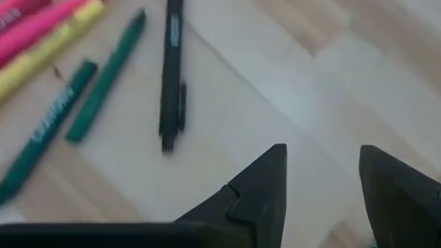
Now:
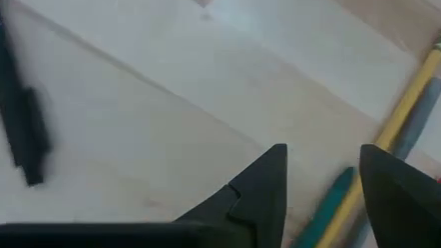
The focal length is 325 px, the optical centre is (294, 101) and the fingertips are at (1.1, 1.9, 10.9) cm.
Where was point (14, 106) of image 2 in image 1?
[171, 92]
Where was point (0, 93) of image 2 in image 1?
[166, 81]
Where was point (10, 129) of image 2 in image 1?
[164, 107]
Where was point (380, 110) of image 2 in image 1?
out of view
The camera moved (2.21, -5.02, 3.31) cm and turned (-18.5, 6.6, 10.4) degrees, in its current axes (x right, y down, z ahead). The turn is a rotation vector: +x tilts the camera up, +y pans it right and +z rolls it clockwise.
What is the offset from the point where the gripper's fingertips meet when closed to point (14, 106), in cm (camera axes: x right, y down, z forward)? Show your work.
In image 1: (171, 92)
Lens distortion: small
With the camera's turn undone = (171, 92) rotated by (18.5, -6.6, -10.4) degrees = (108, 9)
Disparity in y = 9 - 106 = -97 px
Pixels from centre = 9 - 101 = -92 px
Depth = (focal length * move down - pixels from centre * move ahead) / disparity = (325 * (-5.02) - (-92) * 3.31) / (-97) = (-1631.5 - (-304.52)) / (-97) = -1326.98 / (-97) = 13.7 cm
Right of the camera ~ -12.0 cm
Down from the camera ~ 0.2 cm
Offset = (right, down, depth) - fingertips = (-12.0, 0.2, 13.7) - (1.1, 1.9, 10.9) = (-13.1, -1.7, 2.8) cm
Between the fingers? no
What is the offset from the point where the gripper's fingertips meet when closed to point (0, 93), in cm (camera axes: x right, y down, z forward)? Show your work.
In image 1: (166, 81)
Lens distortion: small
With the camera's turn undone = (166, 81) rotated by (18.5, -6.6, -10.4) degrees = (98, -3)
Disparity in x = 98 - 0 = 98 px
Pixels from centre = 98 - 294 = -196 px
Depth = (focal length * move right - pixels from centre * move ahead) / disparity = (325 * 2.21 - (-196) * 3.31) / 98 = (718.25 - (-648.76)) / 98 = 1367.01 / 98 = 13.9 cm
Right of the camera = (x - centre x) * depth / focal length = (0 - 294) * 13.9 / 325 = -12.6 cm
Down from the camera = (y - centre y) * depth / focal length = (93 - 101) * 13.9 / 325 = -0.3 cm
Offset = (right, down, depth) - fingertips = (-12.6, -0.3, 13.9) - (1.1, 1.9, 10.9) = (-13.7, -2.2, 3.0) cm
Between the fingers? no
